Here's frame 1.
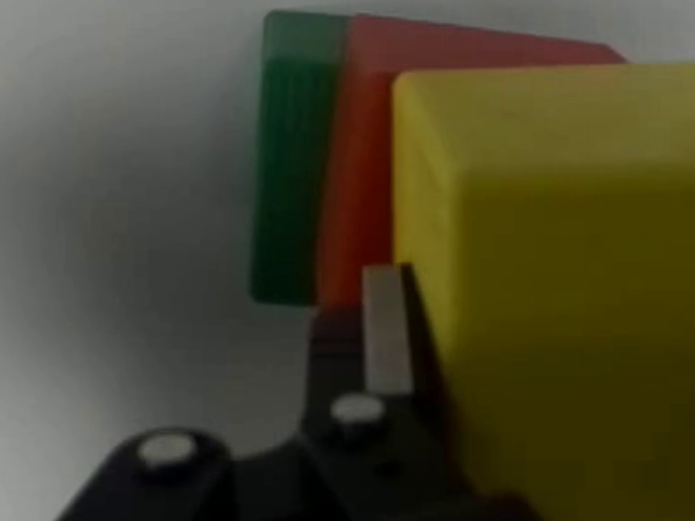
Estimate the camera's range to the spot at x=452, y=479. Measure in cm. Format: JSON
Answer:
{"estimate_cm": 11.5}
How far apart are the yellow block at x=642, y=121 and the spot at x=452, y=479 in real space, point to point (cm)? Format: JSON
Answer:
{"estimate_cm": 5.8}
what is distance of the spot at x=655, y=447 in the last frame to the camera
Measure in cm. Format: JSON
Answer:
{"estimate_cm": 14.5}
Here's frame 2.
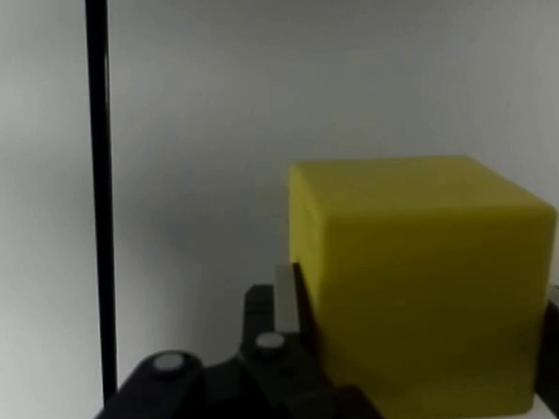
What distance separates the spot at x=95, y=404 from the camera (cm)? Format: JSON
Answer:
{"estimate_cm": 28.0}
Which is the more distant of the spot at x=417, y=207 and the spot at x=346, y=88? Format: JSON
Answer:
{"estimate": "spot at x=346, y=88"}
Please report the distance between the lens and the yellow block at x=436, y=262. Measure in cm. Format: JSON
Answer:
{"estimate_cm": 13.7}
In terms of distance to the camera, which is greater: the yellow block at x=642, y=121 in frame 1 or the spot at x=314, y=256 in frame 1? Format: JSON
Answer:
{"estimate": "spot at x=314, y=256 in frame 1"}
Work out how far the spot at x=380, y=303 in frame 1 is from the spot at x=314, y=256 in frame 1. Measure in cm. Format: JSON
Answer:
{"estimate_cm": 7.7}
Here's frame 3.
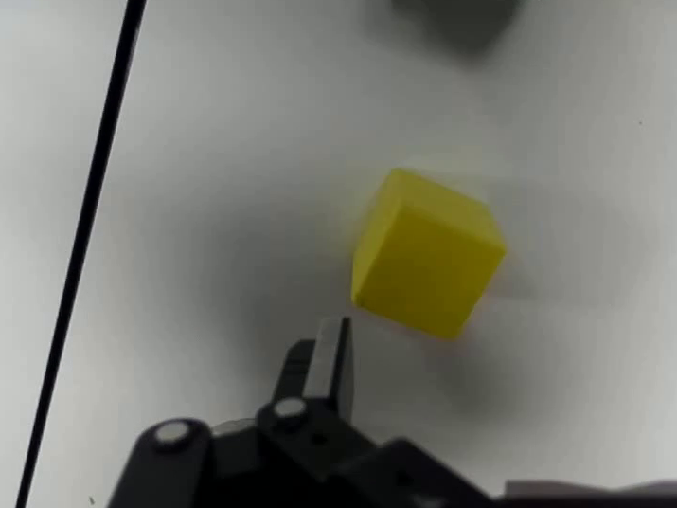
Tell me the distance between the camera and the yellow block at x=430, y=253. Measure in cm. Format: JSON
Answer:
{"estimate_cm": 25.7}
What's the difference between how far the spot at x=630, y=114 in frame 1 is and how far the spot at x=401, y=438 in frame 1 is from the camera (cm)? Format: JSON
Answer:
{"estimate_cm": 3.0}
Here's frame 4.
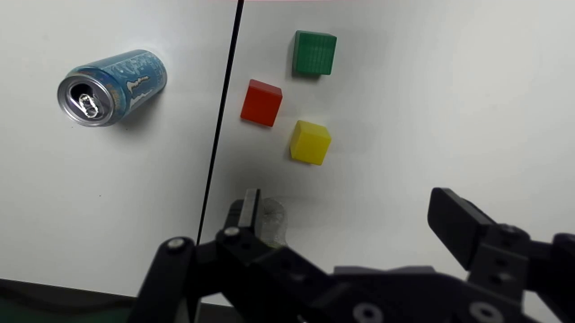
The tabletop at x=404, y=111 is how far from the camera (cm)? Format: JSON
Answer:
{"estimate_cm": 50.4}
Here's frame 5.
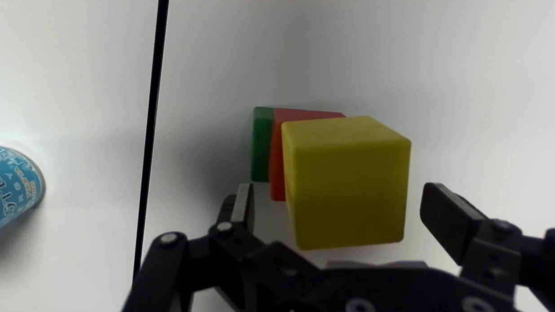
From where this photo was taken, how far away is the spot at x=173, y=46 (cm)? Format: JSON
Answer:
{"estimate_cm": 24.4}
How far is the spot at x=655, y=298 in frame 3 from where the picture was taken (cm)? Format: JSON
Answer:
{"estimate_cm": 31.6}
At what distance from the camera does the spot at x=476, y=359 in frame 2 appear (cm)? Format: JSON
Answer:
{"estimate_cm": 14.5}
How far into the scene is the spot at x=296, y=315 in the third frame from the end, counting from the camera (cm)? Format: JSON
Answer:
{"estimate_cm": 33.1}
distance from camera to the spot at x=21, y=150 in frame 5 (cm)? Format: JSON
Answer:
{"estimate_cm": 26.7}
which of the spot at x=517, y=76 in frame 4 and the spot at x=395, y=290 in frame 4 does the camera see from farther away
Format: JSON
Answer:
{"estimate": "spot at x=517, y=76 in frame 4"}
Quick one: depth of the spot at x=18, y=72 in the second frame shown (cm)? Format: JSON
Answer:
{"estimate_cm": 21.9}
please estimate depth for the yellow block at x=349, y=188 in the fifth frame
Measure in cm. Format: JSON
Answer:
{"estimate_cm": 14.0}
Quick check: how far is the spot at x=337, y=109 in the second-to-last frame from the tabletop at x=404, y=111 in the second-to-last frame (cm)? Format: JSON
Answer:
{"estimate_cm": 11.1}
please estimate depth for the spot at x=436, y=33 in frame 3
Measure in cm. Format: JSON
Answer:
{"estimate_cm": 26.9}
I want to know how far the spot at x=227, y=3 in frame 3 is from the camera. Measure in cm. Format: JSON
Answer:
{"estimate_cm": 26.9}
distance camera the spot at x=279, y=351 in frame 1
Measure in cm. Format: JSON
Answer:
{"estimate_cm": 29.9}
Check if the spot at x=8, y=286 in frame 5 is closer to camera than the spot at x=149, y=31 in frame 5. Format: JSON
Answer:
{"estimate": false}
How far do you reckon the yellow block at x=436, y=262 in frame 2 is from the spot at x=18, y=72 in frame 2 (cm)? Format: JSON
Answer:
{"estimate_cm": 15.7}
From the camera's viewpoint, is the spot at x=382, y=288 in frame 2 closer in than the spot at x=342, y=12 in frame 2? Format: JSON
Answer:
{"estimate": true}
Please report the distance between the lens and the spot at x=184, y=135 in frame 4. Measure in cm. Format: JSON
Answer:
{"estimate_cm": 50.7}
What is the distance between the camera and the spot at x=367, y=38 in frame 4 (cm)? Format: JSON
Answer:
{"estimate_cm": 45.0}
